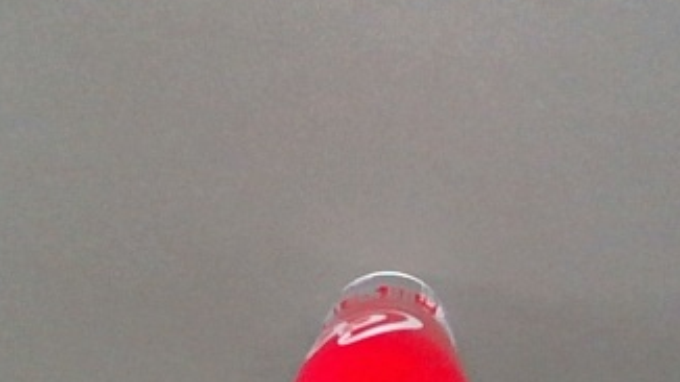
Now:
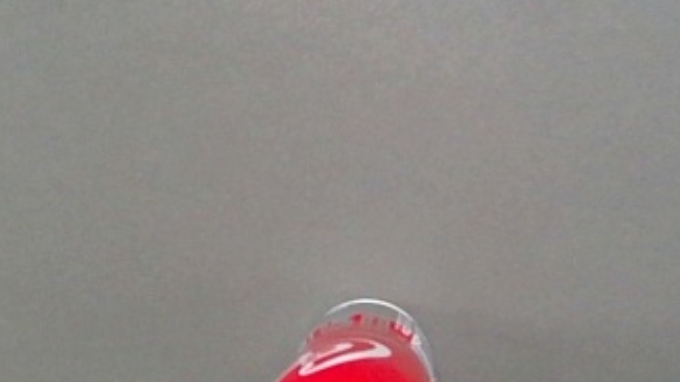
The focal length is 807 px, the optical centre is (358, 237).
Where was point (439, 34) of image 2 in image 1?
[453, 14]
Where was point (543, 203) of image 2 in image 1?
[555, 180]
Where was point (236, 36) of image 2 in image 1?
[255, 17]
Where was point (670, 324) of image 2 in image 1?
out of view
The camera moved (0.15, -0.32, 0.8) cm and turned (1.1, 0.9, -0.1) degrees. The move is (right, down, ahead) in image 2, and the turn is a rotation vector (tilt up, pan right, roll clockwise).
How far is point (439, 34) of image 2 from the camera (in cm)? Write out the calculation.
In image 1: (453, 14)
Lens distortion: small
Corrected for the turn = (453, 14) rotated by (-1.1, -0.9, 0.1) degrees = (440, 31)
Parallax in y = 31 - 34 = -3 px, too small to triangulate
Depth ≈ 31.3 cm
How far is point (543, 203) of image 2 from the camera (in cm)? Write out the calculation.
In image 1: (555, 180)
Lens distortion: small
Corrected for the turn = (555, 180) rotated by (-1.1, -0.9, 0.1) degrees = (541, 196)
Parallax in y = 196 - 203 = -7 px, too small to triangulate
Depth ≈ 31.7 cm
